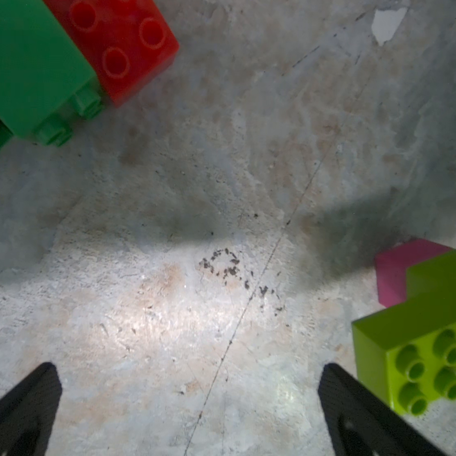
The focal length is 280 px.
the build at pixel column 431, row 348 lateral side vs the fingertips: Right.
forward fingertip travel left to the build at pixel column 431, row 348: 1.0 cm.
